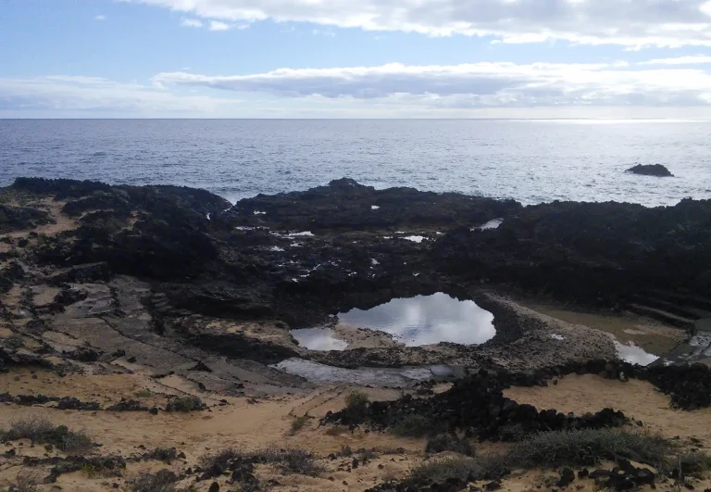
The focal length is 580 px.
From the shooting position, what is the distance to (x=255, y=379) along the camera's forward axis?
17422 millimetres

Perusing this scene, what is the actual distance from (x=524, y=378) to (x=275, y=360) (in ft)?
26.5

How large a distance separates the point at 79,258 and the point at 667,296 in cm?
2559

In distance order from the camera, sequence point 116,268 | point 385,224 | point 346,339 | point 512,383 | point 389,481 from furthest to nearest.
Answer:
point 385,224 → point 116,268 → point 346,339 → point 512,383 → point 389,481

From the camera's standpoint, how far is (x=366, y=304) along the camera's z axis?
25.5m

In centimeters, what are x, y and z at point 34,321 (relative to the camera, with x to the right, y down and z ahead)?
(-1092, 255, 1969)

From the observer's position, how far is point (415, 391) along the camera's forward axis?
16.3 meters

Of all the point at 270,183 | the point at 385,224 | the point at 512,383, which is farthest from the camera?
the point at 270,183

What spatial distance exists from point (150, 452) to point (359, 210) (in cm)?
3038

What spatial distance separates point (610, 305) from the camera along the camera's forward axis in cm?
2417

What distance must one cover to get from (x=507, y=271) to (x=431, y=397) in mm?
14473

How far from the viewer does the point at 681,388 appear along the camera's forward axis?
14.4m

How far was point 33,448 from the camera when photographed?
10.4 meters

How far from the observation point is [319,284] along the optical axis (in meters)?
26.5

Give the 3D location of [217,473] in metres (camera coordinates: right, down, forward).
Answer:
(-2.31, 3.78, 9.64)

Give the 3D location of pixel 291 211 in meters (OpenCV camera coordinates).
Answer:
(-4.64, -2.47, 41.72)

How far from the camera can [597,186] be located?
64.9 meters

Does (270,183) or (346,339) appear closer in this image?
(346,339)

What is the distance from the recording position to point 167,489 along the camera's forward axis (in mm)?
8695

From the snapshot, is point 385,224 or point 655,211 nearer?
point 655,211

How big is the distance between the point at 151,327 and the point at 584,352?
1519 cm

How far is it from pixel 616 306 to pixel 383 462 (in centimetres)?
1692

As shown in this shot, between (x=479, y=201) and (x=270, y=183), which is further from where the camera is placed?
(x=270, y=183)
